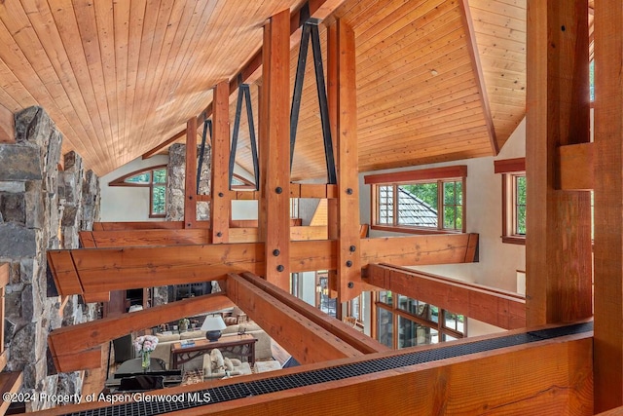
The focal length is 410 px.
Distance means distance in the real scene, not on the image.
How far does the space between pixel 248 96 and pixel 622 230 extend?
189 inches

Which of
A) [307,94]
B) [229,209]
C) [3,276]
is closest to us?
[3,276]

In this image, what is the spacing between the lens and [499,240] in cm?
510

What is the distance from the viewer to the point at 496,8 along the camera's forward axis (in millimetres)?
3744

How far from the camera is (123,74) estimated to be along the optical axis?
2.92 m

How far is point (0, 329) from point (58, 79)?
1644 millimetres

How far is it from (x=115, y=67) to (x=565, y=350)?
9.39 ft

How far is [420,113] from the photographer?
17.6 ft

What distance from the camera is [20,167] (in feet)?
8.90

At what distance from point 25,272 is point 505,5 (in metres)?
4.46

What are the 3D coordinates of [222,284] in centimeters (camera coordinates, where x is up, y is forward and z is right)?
(-62, 325, -71)

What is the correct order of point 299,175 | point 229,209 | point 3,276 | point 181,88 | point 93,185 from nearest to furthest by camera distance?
1. point 3,276
2. point 181,88
3. point 229,209
4. point 93,185
5. point 299,175

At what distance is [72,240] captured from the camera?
16.1 feet

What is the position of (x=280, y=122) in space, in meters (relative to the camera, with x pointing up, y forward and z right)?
(0.72, 3.39, -0.26)

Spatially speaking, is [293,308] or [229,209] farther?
[229,209]

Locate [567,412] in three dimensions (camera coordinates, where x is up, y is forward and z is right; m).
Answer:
(-0.55, 1.10, 0.69)

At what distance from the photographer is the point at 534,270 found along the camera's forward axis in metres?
1.33

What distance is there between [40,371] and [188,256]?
4.41 ft

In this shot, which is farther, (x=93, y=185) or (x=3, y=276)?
(x=93, y=185)

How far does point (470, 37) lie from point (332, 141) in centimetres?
177

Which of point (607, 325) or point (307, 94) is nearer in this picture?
point (607, 325)

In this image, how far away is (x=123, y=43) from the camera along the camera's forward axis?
230cm

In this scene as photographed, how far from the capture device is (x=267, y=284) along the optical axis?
2674mm
